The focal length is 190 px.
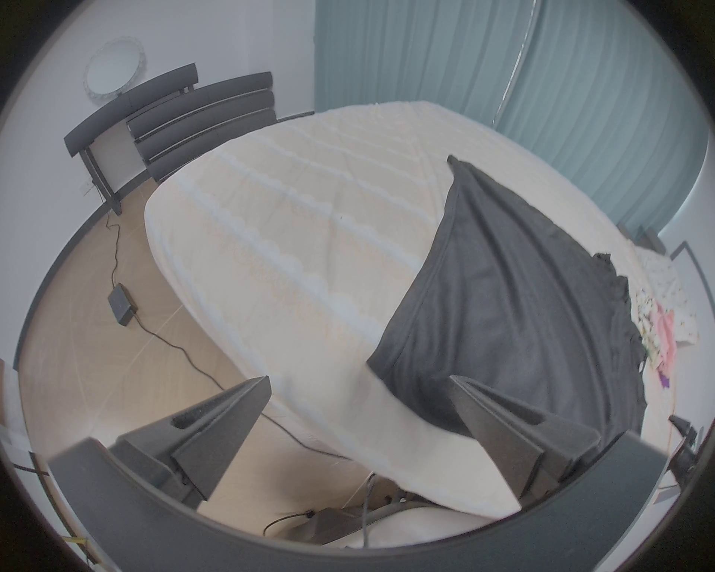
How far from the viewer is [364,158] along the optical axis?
0.284 m

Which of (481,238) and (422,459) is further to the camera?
(481,238)

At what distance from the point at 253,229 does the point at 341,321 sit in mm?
129

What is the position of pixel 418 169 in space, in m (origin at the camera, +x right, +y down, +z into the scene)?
(0.103, -0.191, 0.281)

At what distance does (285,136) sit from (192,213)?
0.231 meters

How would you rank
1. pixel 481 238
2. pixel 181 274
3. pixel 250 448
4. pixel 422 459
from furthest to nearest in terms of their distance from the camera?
1. pixel 250 448
2. pixel 481 238
3. pixel 181 274
4. pixel 422 459

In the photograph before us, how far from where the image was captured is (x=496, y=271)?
17.8 centimetres

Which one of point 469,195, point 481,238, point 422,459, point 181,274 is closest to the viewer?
point 422,459

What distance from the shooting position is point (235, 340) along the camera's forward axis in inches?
5.37

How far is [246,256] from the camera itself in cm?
16.1

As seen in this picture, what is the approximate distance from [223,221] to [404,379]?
0.752ft

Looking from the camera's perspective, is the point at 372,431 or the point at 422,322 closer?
the point at 372,431

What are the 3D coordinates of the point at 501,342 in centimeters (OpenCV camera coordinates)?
(12.3, 4.8, 13.7)

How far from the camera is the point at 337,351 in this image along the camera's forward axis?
5.11 inches

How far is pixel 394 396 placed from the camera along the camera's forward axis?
119mm

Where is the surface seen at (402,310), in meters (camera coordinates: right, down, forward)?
(0.036, 0.019, 0.149)

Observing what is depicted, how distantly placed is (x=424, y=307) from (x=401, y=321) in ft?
0.079

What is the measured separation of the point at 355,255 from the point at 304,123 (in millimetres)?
376

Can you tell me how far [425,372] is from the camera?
126mm

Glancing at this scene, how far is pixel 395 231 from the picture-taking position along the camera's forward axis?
195 mm

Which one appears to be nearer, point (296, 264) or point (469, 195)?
point (296, 264)

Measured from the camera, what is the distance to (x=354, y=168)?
0.850ft
